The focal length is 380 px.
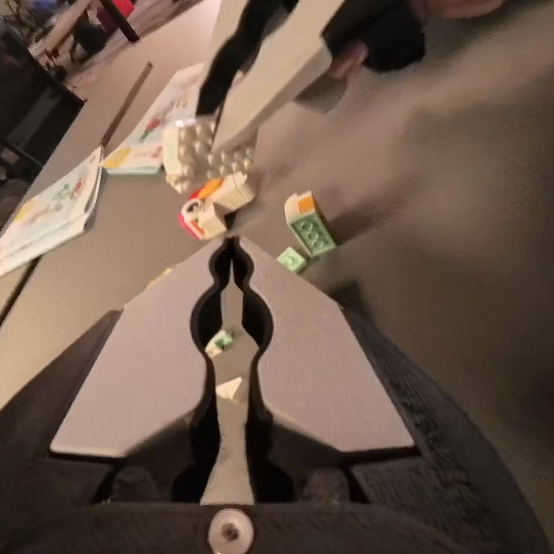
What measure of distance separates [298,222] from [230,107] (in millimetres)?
67

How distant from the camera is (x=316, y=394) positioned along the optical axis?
2.98 inches

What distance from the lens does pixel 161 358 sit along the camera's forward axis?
0.079 m

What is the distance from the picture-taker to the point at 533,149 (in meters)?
0.196

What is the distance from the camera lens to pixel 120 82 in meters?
0.605

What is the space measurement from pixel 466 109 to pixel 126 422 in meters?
0.243

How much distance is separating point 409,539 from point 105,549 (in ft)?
0.130

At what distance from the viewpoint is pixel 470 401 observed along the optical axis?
5.93 inches

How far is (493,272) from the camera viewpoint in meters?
0.173

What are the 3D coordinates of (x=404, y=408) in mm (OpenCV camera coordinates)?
(24, 25, 75)

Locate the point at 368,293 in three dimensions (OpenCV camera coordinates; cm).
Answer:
(4.4, 0.8, 19.4)

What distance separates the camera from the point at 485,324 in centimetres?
16.3

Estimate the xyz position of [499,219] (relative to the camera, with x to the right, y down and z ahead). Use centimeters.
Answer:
(9.9, -2.6, 18.5)

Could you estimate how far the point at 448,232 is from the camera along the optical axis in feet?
0.630

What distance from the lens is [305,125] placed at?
0.293 metres
